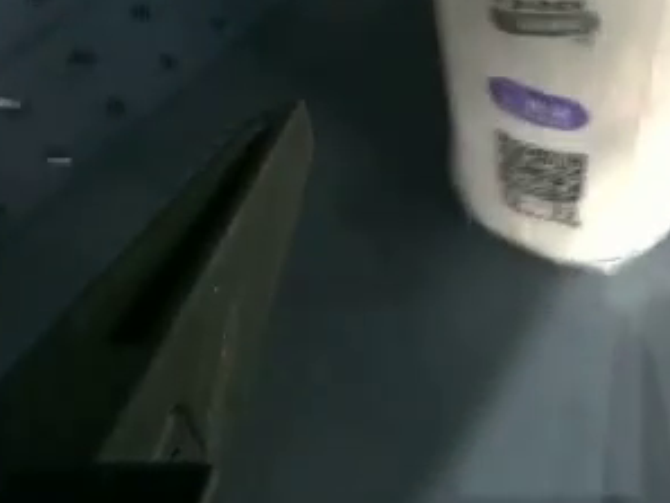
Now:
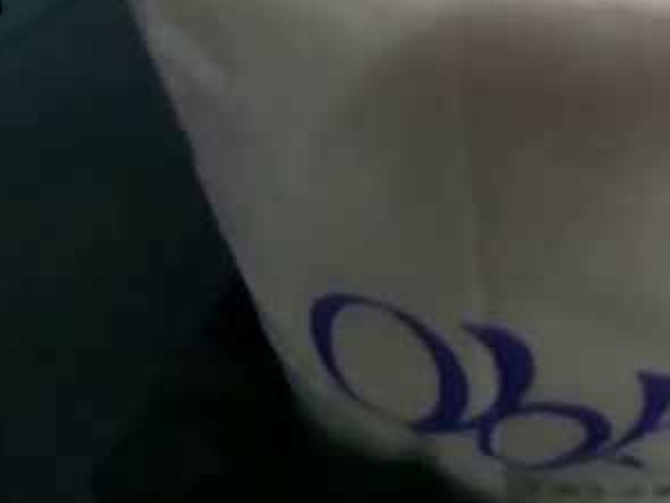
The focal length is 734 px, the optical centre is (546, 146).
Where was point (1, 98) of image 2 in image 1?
out of view
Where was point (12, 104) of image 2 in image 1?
out of view
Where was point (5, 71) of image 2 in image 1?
out of view
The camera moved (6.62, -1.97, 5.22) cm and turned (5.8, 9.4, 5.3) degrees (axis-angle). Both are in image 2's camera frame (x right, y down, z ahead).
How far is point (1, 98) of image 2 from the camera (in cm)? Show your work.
In image 1: out of view, so can't triangulate
Estimated depth: about 26.4 cm
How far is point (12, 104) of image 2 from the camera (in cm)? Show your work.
In image 1: out of view, so can't triangulate
Estimated depth: about 26.4 cm
